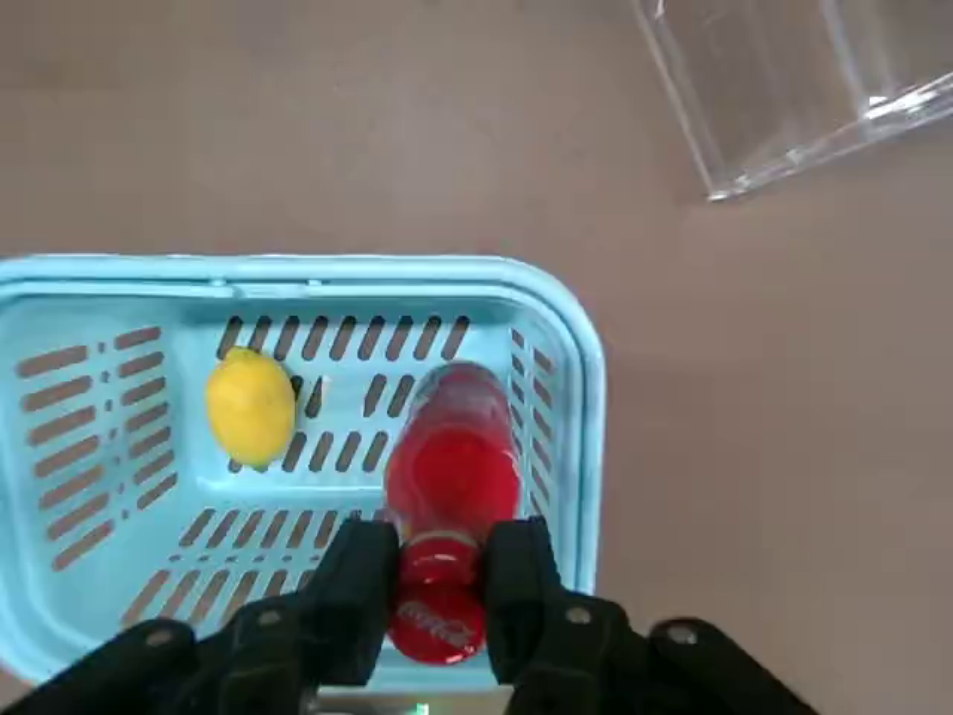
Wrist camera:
[INFO] the yellow fruit width (real): 6.2 cm
[INFO] range to the yellow fruit: 39.7 cm
